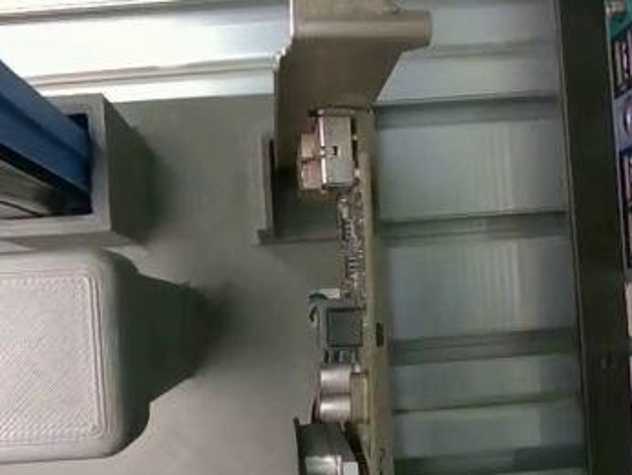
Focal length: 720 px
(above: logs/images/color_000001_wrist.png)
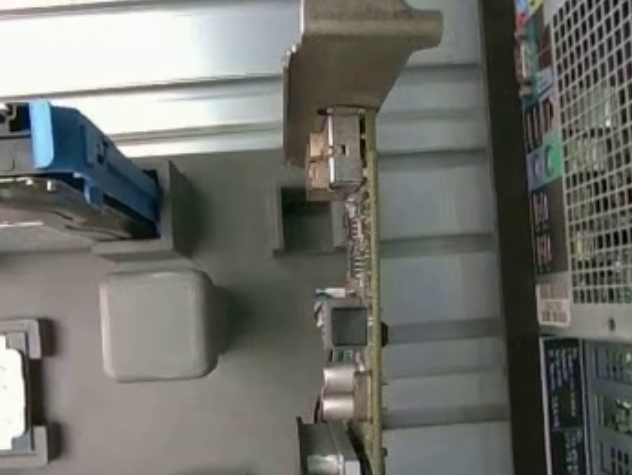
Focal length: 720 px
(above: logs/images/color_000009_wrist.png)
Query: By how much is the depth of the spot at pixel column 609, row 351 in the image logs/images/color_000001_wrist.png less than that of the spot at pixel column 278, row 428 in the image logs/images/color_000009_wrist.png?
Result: 96 millimeters
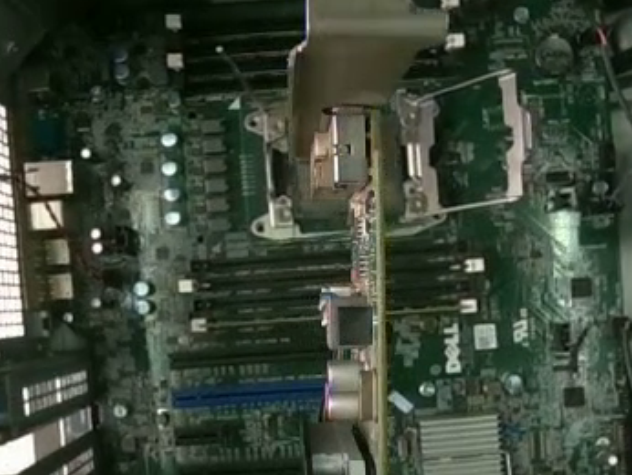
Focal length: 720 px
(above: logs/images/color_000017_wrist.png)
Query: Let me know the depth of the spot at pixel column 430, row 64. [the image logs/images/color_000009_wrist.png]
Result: roughly 342 millimeters
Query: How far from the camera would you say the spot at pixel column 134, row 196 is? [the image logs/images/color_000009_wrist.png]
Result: roughly 257 millimeters
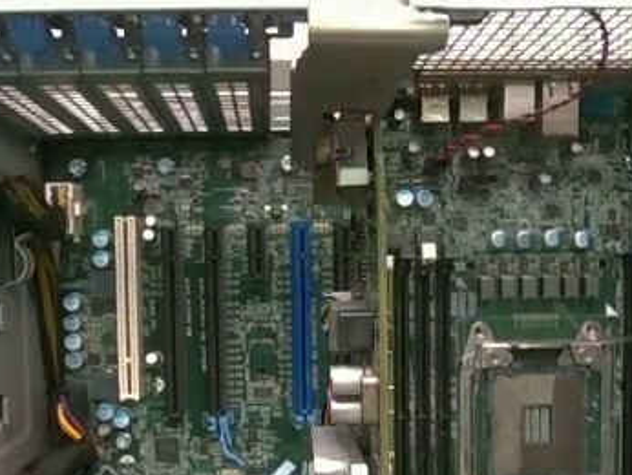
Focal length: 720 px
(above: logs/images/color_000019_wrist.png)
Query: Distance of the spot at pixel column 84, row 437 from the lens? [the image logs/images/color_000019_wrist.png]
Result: roughly 291 millimeters
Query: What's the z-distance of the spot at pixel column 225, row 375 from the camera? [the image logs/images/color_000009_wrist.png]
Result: roughly 323 millimeters
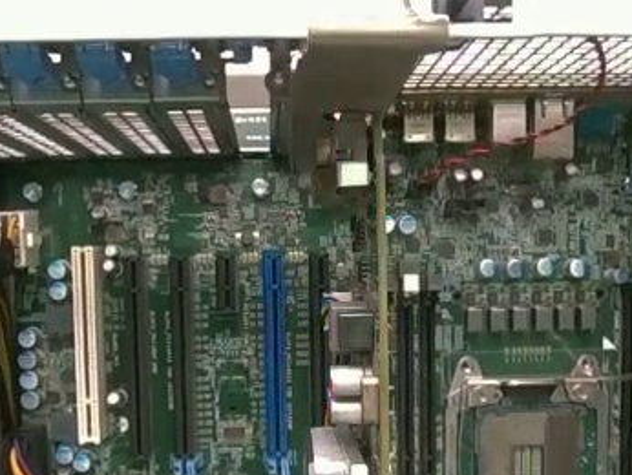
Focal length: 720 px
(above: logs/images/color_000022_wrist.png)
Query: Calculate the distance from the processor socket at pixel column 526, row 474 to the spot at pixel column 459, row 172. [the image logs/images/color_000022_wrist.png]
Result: roughly 141 millimeters
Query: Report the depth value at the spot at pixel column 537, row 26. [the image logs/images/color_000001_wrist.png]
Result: roughly 251 millimeters
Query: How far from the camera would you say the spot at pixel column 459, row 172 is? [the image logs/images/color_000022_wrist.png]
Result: roughly 316 millimeters
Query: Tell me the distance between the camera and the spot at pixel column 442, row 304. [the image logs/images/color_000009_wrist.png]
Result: roughly 333 millimeters
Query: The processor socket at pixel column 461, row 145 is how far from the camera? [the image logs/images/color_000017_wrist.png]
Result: roughly 390 millimeters
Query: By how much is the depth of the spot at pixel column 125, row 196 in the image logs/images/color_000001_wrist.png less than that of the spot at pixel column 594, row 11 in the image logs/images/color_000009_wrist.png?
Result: 37 millimeters
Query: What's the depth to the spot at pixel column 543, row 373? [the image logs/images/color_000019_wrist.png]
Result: roughly 350 millimeters
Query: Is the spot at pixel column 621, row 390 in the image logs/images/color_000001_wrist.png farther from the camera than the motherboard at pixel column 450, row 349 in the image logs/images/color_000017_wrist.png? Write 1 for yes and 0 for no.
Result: 0
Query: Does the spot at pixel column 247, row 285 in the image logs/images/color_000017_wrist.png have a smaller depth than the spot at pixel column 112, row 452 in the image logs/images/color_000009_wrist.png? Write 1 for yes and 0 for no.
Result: 0
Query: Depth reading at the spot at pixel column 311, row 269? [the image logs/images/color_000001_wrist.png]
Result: roughly 238 millimeters
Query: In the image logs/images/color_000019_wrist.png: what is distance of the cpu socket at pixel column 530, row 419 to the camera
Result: roughly 349 millimeters
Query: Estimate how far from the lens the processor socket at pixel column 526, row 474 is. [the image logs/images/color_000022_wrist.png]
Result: roughly 323 millimeters
